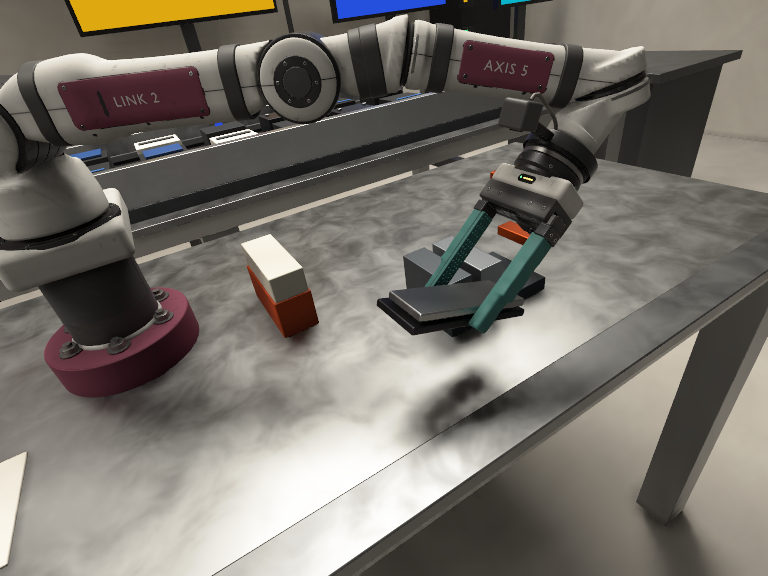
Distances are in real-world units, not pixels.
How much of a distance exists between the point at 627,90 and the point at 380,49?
21.6cm

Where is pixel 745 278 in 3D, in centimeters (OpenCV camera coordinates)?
(43.7, -1.1, 50.5)

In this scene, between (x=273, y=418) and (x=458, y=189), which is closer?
(x=273, y=418)

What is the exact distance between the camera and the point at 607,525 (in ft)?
3.60

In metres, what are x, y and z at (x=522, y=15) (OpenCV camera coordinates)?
(1.311, -2.579, 3.956)

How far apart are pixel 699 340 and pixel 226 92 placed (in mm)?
923

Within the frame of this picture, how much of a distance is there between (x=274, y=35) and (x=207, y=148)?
375.6 cm

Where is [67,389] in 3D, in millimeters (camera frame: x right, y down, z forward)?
(-382, 123, 505)

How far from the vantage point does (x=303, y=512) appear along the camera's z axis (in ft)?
1.14

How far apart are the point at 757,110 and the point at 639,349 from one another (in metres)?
4.12

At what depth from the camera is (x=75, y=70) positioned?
35.9 cm

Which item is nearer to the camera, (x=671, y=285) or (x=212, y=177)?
(x=671, y=285)

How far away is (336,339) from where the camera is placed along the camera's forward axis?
0.53 metres

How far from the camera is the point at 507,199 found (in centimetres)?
38.9

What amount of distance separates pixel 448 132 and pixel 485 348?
3.319 feet

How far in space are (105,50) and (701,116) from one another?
4317 millimetres

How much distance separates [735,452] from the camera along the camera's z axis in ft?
4.00

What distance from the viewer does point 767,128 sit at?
3235 mm

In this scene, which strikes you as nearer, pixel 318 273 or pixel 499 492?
pixel 318 273

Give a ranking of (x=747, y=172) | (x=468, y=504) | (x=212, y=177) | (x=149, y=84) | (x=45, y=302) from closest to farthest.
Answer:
1. (x=149, y=84)
2. (x=45, y=302)
3. (x=212, y=177)
4. (x=468, y=504)
5. (x=747, y=172)

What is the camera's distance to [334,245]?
75.6 cm

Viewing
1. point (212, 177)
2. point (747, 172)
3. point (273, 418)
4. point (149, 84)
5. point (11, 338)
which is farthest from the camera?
point (747, 172)

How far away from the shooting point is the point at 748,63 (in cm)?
318.9
